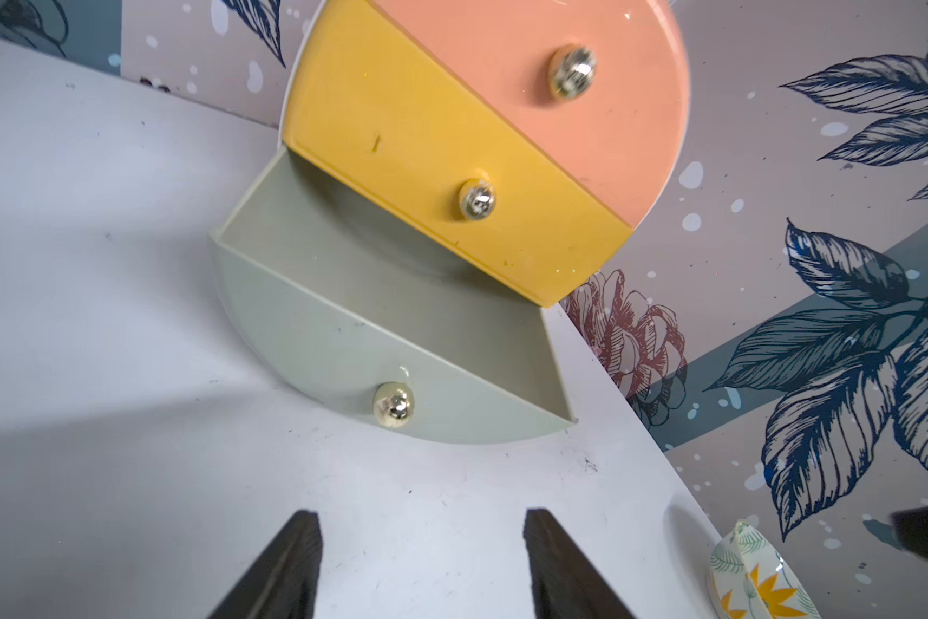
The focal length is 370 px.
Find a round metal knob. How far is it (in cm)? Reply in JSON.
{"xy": [570, 69], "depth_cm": 17.8}
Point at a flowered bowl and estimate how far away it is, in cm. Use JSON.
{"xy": [740, 565], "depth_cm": 33.2}
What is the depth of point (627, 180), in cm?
22.3
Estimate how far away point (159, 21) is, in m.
0.33
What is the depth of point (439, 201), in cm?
23.4
